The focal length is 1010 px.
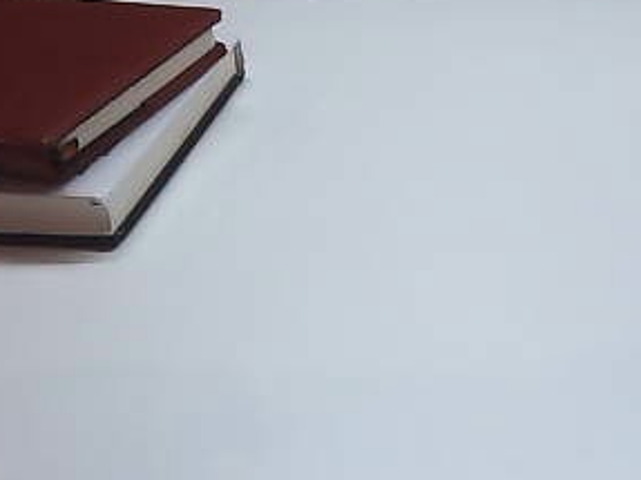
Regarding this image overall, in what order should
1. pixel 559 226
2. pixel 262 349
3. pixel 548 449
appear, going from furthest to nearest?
1. pixel 559 226
2. pixel 262 349
3. pixel 548 449

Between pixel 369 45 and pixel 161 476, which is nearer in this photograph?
pixel 161 476

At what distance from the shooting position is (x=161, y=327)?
0.370m

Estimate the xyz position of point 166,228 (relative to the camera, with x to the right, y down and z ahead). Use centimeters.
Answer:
(-6.3, -0.4, 43.0)

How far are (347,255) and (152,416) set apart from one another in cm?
10.5

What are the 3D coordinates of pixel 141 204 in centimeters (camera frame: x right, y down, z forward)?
(-7.6, -1.5, 44.9)

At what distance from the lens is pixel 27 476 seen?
0.312 metres

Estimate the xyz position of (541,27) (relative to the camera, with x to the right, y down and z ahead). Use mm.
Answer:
(128, -123, 582)

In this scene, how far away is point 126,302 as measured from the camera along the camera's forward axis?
387 millimetres

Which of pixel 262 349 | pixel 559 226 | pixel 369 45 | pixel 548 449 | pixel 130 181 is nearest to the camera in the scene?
pixel 548 449

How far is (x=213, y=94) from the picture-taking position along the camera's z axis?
1.712 ft

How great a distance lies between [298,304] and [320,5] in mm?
325

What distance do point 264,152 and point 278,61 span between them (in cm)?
11.0

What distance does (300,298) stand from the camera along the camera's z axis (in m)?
0.377

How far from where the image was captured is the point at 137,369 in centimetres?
35.1

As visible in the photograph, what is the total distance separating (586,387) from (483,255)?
0.085 m

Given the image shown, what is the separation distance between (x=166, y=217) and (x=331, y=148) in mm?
86

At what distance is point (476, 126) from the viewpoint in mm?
482

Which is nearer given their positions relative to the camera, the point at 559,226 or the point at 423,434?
the point at 423,434

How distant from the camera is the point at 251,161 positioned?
474 millimetres

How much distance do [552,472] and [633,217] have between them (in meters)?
0.149

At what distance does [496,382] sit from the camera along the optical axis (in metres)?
0.323

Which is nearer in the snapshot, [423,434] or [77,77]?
[423,434]
